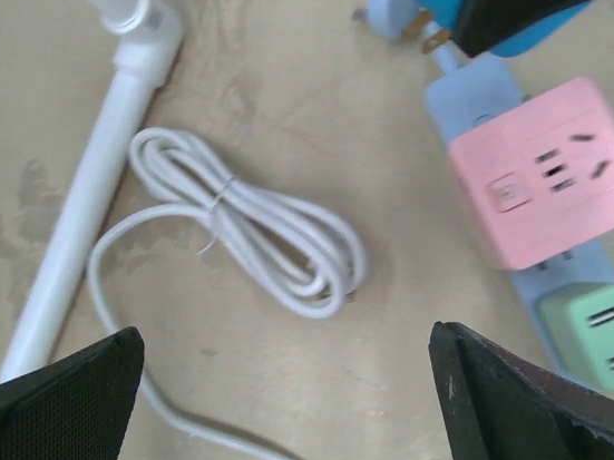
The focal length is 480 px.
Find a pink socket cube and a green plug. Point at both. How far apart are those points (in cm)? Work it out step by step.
Pink socket cube: pixel (556, 187), depth ≈ 18.3 cm
Green plug: pixel (588, 313), depth ≈ 19.1 cm
Gap in the image plane ≈ 5.2 cm
Depth gap = 19.1 - 18.3 = 0.8 cm
Distance = sqrt(gap in the image plane^2 + depth gap^2) = sqrt(5.2^2 + 0.8^2) = 5.3 cm
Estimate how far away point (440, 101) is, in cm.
25.2
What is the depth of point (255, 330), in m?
0.30
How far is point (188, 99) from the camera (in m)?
0.32
